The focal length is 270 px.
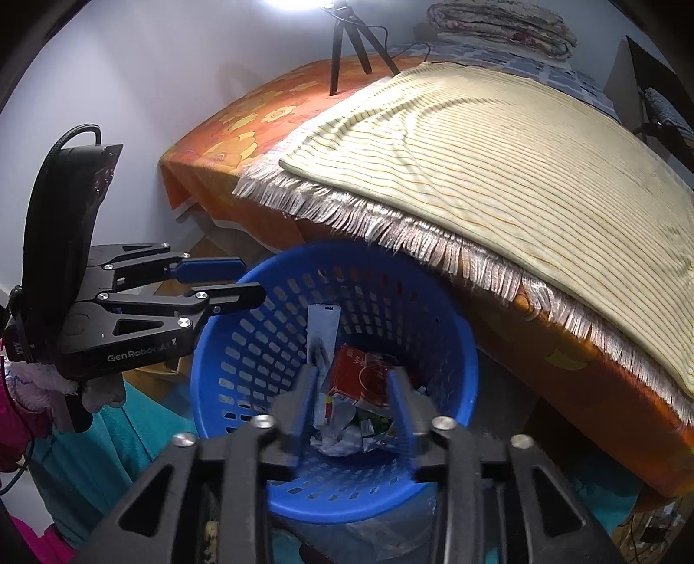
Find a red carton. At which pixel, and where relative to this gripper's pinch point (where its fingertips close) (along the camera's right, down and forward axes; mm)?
(361, 375), offset (17, 64, 229)

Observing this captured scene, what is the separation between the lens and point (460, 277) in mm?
160

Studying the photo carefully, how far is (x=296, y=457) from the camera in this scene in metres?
0.069

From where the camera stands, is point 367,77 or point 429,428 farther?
point 367,77

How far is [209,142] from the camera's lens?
0.411m

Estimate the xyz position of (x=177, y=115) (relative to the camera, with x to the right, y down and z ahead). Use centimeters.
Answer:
(-47.4, -51.7, 48.6)

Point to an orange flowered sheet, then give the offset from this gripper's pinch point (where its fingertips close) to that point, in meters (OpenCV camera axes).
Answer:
[242, 122], offset (-0.215, -0.397, 0.286)

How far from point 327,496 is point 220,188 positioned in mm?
417

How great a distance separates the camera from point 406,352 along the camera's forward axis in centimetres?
38.5

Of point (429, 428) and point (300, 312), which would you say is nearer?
point (429, 428)

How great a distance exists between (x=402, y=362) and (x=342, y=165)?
301mm

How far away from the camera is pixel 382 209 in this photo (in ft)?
0.636

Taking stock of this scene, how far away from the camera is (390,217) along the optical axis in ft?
0.614

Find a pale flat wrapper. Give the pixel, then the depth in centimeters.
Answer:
(324, 329), 34.8 centimeters

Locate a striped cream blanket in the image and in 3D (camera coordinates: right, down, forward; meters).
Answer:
(499, 152), at (0.144, -0.144, 0.197)

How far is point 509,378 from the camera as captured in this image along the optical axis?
38.5 centimetres

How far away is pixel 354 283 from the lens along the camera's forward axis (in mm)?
305

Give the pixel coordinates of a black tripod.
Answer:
(358, 44)

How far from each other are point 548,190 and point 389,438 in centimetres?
35.7

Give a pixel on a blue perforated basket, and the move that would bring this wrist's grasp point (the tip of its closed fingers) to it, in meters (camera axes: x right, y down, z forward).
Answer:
(242, 359), offset (-0.125, 0.030, 0.159)

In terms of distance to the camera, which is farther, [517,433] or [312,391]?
[517,433]

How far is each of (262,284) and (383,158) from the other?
0.177 m

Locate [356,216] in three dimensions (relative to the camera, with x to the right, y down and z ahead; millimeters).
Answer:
(6, -66, 197)
